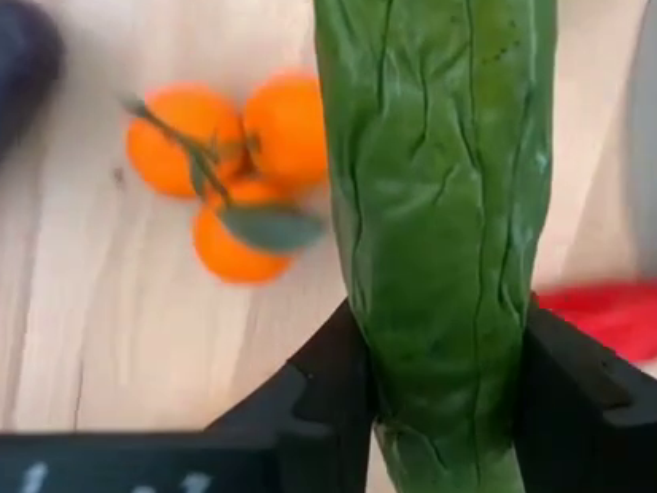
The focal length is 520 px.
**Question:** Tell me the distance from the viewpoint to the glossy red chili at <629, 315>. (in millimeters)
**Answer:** 219 mm

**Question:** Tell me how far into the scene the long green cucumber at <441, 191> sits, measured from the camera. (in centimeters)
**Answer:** 6.6 cm

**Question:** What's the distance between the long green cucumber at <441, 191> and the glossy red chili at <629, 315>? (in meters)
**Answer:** 0.197 m

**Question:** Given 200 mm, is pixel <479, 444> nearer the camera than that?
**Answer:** Yes

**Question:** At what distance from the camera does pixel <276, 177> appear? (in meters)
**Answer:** 0.201 m

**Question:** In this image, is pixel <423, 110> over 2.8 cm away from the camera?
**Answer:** Yes

